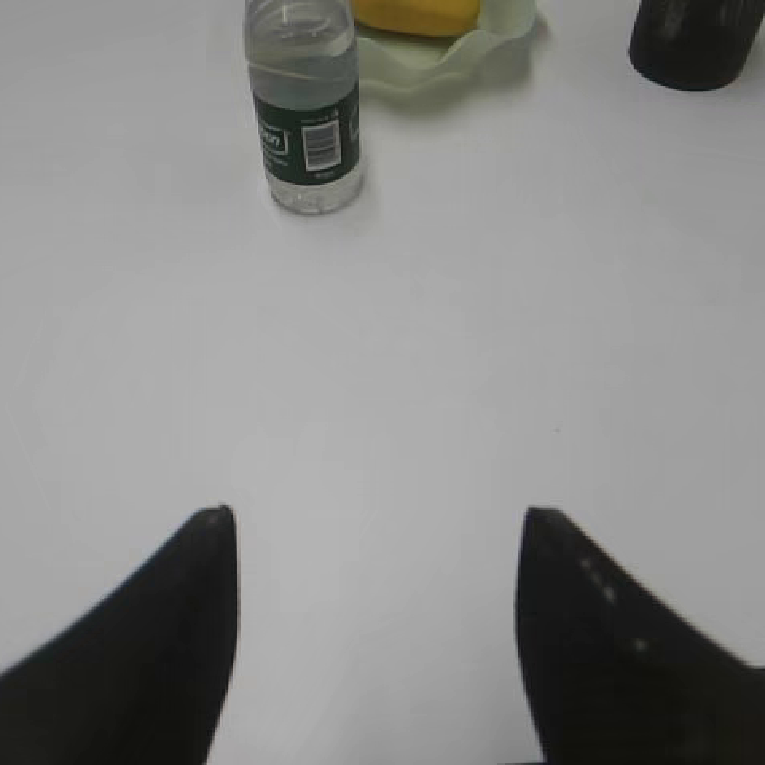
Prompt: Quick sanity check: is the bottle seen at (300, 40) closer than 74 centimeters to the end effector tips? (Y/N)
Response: Y

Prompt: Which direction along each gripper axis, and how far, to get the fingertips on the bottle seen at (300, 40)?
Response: left by 3.5 centimeters / up by 8.1 centimeters / forward by 32.7 centimeters

